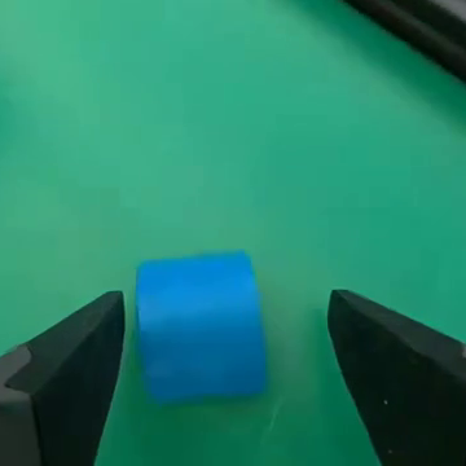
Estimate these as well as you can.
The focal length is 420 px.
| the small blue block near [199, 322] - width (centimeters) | 3.1 |
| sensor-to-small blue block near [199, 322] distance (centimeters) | 10.2 |
